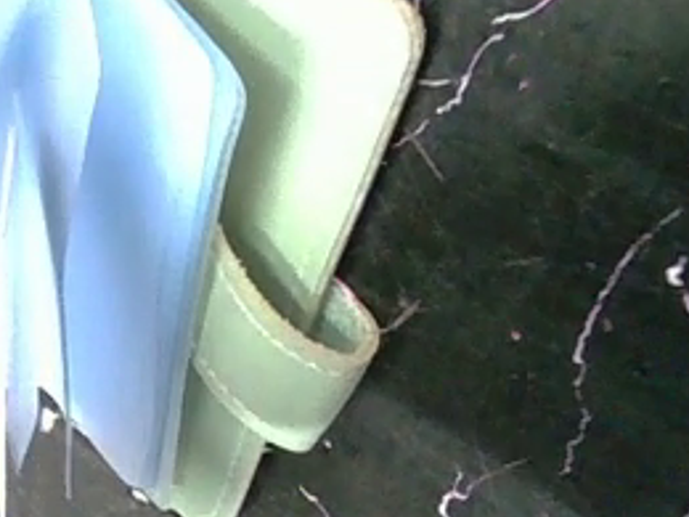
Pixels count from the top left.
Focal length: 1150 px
Please report the distance between the lens and the surface at (634, 59). In centimeters, please. Format: JSON
=> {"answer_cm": 13.1}
In terms of distance from the camera, does the surface at (147, 200) exceed the surface at (584, 83)? Format: JSON
=> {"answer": true}
distance the surface at (584, 83) and the surface at (589, 181)
In centimeters, please. Format: JSON
=> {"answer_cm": 1.1}
How far back from the lens is the surface at (303, 59)? In centimeters, please. Format: JSON
=> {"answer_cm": 14.8}
what is distance of the surface at (565, 356) to the camera
In centimeters, please. Format: JSON
=> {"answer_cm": 15.0}
